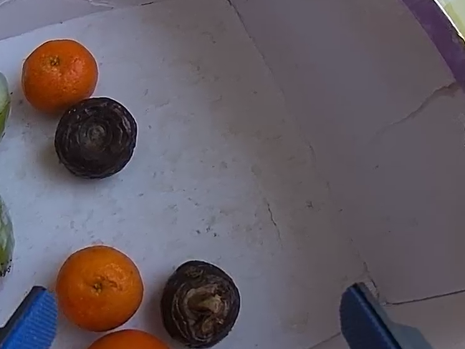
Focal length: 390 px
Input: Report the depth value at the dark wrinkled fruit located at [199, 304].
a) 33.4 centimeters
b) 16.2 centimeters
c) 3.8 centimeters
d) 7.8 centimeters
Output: b
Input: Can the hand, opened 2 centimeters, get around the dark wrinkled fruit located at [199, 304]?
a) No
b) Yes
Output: a
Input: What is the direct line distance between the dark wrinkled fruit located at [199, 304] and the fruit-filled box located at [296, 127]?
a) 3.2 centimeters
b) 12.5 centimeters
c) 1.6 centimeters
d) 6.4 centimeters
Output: b
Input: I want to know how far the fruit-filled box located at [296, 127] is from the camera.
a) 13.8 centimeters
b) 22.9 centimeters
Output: b
